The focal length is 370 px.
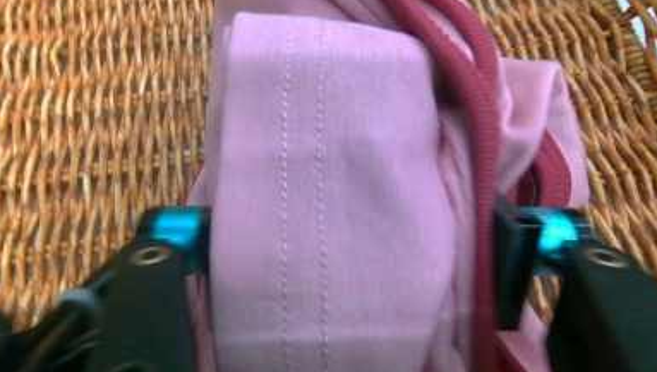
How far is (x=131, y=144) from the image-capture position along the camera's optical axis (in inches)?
7.23

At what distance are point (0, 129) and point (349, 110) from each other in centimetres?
20.2

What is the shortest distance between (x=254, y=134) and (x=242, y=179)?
1.0 centimetres

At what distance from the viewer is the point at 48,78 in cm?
19.6

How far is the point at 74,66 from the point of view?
7.84 inches

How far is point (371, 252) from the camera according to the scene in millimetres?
78

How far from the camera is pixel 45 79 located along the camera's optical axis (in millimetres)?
196

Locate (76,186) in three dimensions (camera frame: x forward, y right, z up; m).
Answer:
(0.177, -0.122, 0.000)

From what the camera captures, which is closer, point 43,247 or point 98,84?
point 43,247

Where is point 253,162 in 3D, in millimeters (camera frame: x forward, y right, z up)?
(80, -16, 5)

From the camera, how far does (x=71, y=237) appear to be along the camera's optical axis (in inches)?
6.65

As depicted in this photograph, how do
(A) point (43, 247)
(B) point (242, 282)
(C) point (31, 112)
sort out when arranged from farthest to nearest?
(C) point (31, 112), (A) point (43, 247), (B) point (242, 282)

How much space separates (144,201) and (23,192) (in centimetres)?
6.0

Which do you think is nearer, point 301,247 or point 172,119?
point 301,247

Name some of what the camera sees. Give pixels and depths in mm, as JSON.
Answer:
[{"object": "woven basket floor", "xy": [62, 108], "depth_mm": 190}, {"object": "pink cloth", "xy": [335, 151], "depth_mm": 80}]

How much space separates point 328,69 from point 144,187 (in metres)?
0.132

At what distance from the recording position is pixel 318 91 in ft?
0.266

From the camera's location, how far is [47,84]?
19.5 cm
